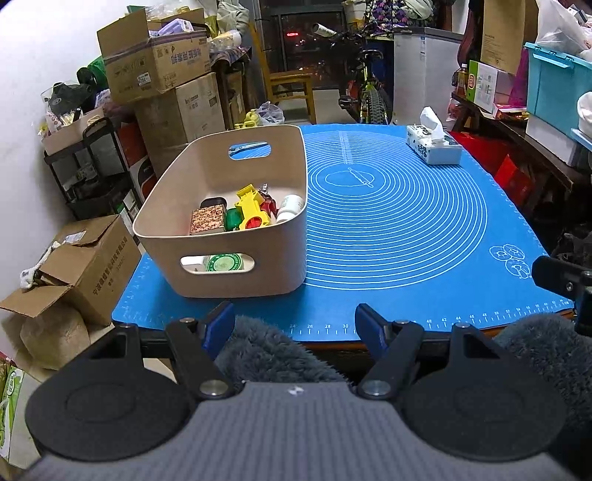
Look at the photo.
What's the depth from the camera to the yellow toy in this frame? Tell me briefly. Estimated at 39.3 cm.
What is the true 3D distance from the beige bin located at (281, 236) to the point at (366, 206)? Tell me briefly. Just about 24.5 cm.
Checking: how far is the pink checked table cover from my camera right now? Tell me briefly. I can't spot any pink checked table cover.
